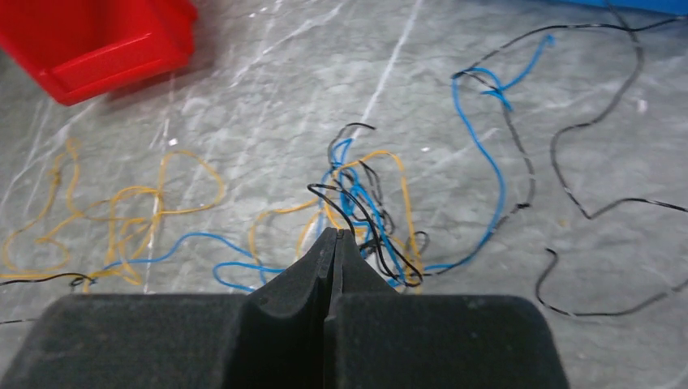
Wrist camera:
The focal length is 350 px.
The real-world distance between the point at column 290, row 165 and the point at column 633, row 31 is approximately 9.4 inches.
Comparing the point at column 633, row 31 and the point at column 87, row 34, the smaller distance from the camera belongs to the point at column 633, row 31.
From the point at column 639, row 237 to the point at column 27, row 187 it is 18.9 inches.
